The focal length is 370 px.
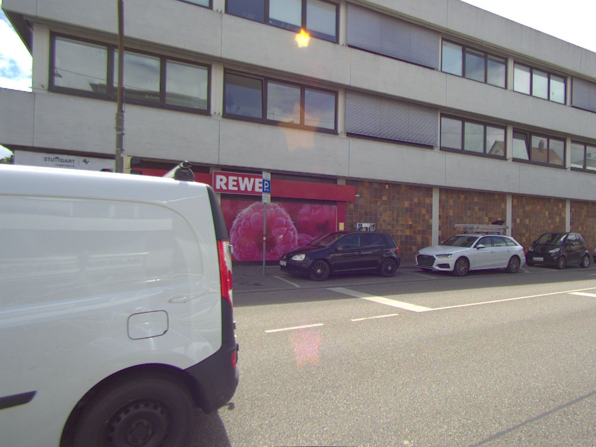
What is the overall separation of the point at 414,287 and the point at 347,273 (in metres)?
2.72

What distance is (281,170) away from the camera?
14.5m

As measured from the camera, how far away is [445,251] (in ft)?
40.6

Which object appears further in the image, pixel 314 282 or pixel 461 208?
pixel 461 208

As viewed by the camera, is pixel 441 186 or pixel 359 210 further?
pixel 441 186

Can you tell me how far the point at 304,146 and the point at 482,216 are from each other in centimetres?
1081

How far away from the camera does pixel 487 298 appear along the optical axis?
776cm

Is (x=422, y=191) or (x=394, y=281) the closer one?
(x=394, y=281)

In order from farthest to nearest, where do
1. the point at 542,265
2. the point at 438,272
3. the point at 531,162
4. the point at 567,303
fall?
the point at 531,162 > the point at 542,265 > the point at 438,272 > the point at 567,303

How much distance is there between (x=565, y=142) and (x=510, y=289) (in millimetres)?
17849

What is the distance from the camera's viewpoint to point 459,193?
59.7 feet

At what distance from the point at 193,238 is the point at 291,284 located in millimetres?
7736

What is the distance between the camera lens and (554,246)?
15.4 metres

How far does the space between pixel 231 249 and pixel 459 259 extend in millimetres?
11798

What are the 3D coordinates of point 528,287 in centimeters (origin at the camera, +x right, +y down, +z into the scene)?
(607, 162, 938)

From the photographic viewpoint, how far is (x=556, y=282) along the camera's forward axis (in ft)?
34.5

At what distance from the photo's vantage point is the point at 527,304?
7.16 metres

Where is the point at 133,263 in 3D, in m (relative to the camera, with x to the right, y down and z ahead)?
(-0.94, 0.22, 2.15)

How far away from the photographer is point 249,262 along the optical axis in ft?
8.10

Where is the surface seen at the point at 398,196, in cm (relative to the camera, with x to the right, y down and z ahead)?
(464, -119, 1672)

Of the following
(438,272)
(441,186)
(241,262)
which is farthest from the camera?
(441,186)

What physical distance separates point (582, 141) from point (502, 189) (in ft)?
27.6

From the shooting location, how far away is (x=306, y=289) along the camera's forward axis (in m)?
9.26
